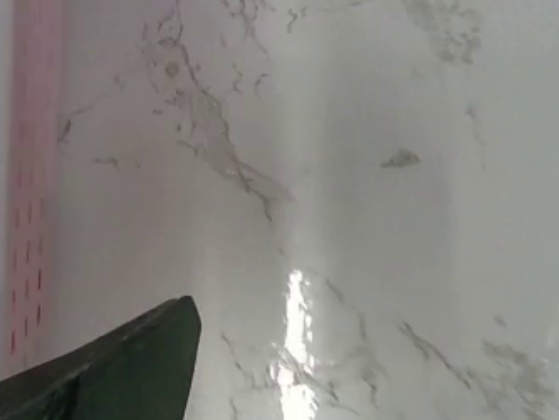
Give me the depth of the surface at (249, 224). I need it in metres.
0.214 m.
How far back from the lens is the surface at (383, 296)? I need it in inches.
8.3 in.
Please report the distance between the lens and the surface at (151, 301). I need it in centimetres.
22.1 cm.
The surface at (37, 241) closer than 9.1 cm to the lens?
No.
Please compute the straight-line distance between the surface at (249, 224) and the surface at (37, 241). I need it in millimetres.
66 mm.
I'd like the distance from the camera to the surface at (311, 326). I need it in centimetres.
21.4 cm.
